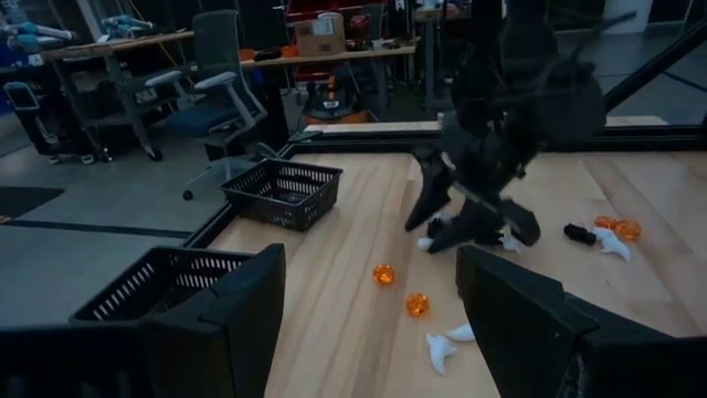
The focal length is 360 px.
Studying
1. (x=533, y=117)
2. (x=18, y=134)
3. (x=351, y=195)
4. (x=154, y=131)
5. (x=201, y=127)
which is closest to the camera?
(x=533, y=117)

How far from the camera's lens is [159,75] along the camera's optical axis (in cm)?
255.9

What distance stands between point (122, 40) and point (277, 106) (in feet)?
5.898

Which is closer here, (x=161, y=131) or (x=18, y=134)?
(x=161, y=131)

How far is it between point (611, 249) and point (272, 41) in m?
3.489

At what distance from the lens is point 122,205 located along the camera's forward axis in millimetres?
2560

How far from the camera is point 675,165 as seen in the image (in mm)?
541

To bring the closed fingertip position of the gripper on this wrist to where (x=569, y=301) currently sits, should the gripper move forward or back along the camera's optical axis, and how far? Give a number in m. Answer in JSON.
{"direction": "back", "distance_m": 0.035}

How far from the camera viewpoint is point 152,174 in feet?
9.963

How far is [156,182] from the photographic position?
286.0 centimetres

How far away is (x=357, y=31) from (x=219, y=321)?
119.43 inches

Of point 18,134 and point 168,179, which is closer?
point 168,179

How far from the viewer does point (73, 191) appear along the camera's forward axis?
287.7 cm

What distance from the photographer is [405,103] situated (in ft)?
10.852

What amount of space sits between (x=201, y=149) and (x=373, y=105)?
168.9cm

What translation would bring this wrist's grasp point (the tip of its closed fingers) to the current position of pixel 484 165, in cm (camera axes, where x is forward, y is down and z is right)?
(26.1, -5.7, 12.3)

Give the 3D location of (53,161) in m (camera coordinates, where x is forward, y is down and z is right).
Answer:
(3.552, -0.404, -3.036)

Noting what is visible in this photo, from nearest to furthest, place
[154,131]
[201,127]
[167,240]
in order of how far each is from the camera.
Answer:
[167,240] → [201,127] → [154,131]

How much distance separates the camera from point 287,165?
1.893 feet

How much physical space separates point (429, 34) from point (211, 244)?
8.551 feet

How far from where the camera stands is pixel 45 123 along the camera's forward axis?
3381 mm

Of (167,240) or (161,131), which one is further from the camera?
(161,131)

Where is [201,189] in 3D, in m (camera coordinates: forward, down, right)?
(2.634, -0.093, -1.139)

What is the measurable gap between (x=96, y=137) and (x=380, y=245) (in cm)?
392.1

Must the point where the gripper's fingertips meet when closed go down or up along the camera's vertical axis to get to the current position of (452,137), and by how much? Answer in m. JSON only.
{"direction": "up", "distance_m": 0.086}

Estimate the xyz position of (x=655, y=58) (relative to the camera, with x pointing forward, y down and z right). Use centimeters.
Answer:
(52.9, -21.5, 44.8)

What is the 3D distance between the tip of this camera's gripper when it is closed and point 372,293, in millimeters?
277
